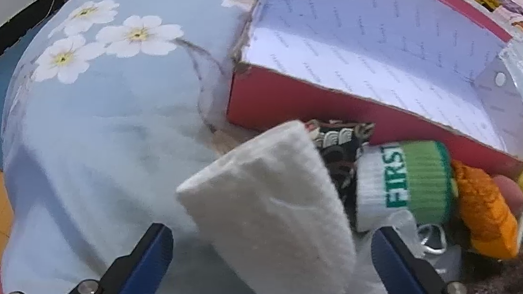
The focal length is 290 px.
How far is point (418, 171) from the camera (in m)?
0.132
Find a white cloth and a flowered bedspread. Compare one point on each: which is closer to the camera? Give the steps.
White cloth: at (267, 205), depth ~ 9.2 cm
Flowered bedspread: at (115, 107), depth ~ 15.5 cm
Compare the depths: 9.2 < 15.5
Closer to the camera: white cloth
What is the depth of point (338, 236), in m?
0.102
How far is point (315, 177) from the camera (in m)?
0.094
